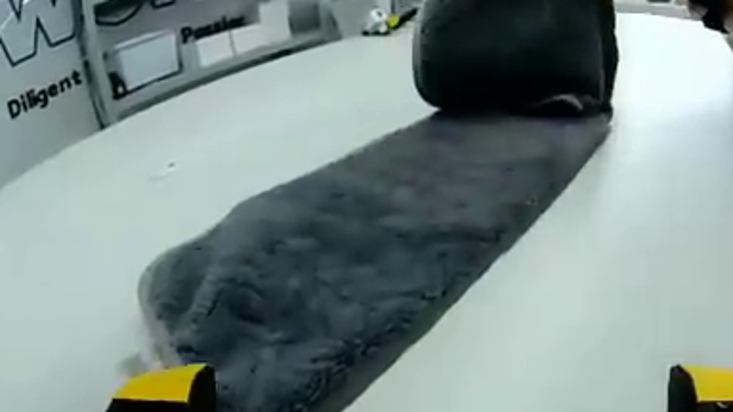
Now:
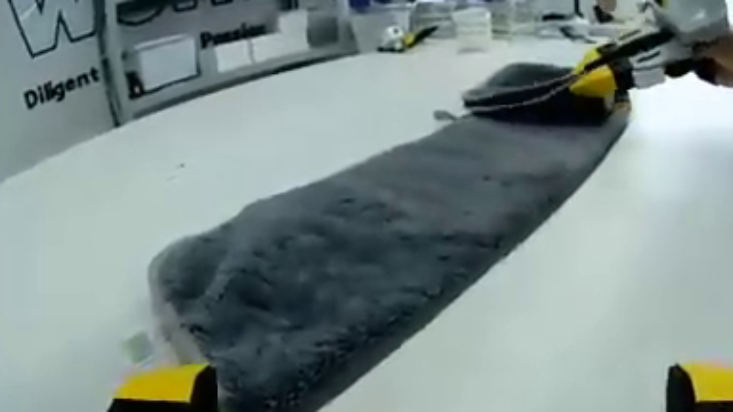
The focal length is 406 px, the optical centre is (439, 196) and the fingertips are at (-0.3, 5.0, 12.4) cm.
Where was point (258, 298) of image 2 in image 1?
[248, 311]
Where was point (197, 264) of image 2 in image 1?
[186, 276]
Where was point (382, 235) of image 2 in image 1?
[375, 233]
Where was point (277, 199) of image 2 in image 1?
[265, 197]
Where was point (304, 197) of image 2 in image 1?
[292, 194]
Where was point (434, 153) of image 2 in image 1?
[425, 141]
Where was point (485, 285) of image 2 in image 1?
[486, 283]
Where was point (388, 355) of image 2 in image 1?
[389, 366]
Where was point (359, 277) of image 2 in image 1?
[354, 281]
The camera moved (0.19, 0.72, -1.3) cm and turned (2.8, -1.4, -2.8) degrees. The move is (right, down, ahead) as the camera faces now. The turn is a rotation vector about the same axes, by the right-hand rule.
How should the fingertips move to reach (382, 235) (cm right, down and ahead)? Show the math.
Match in image 1: (375, 233)
Lens distortion: small
Without the rotation = (375, 233) rotated by (-2.8, 1.4, 2.8) degrees = (383, 250)
Shift in y = 250 - 235 = 15 px
Pixels from centre = 250 - 196 = 54 px
Depth = (focal length · move down - pixels from centre · move ahead) / shift = (406 · 0.72 - 54 · (-1.3)) / 15 = (292.32 - (-70.2)) / 15 = 362.52 / 15 = 24.2 cm
Right of the camera = (x - centre x) · depth / focal length = (382 - 439) · 24.2 / 406 = -3.4 cm
Down from the camera = (y - centre y) · depth / focal length = (235 - 196) · 24.2 / 406 = 2.3 cm
From the fingertips = (right, down, depth) - fingertips = (-3.4, 2.3, 24.2) - (-0.3, 5.0, 12.4) = (-3.1, -2.7, 11.8) cm
Between the fingers? no
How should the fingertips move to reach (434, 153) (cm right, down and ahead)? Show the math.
Match in image 1: (425, 141)
Lens distortion: small
Without the rotation = (425, 141) rotated by (-2.8, 1.4, 2.8) degrees = (437, 161)
Shift in y = 161 - 153 = 8 px, too small to triangulate
Estimated depth ≈ 35.2 cm
Right of the camera = (x - centre x) · depth / focal length = (434 - 439) · 35.2 / 406 = -0.4 cm
Down from the camera = (y - centre y) · depth / focal length = (153 - 196) · 35.2 / 406 = -3.7 cm
From the fingertips = (right, down, depth) - fingertips = (-0.4, -3.7, 35.2) - (-0.3, 5.0, 12.4) = (-0.1, -8.7, 22.8) cm
Between the fingers? no
